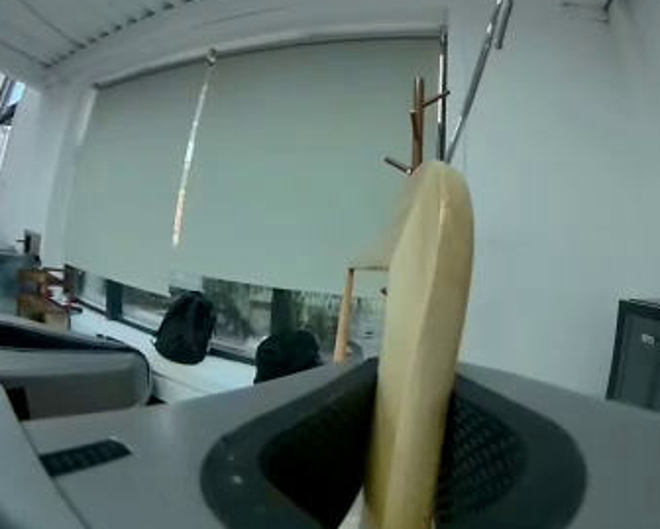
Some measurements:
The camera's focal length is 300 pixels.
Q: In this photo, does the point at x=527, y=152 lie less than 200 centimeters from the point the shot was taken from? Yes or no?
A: yes
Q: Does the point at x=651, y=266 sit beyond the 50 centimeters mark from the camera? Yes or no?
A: yes
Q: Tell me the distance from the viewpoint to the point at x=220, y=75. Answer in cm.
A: 197 centimeters
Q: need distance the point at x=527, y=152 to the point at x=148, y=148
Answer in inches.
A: 106 inches
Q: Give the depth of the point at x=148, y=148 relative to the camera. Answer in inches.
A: 87 inches
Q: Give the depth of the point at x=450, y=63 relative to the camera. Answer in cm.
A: 124 centimeters
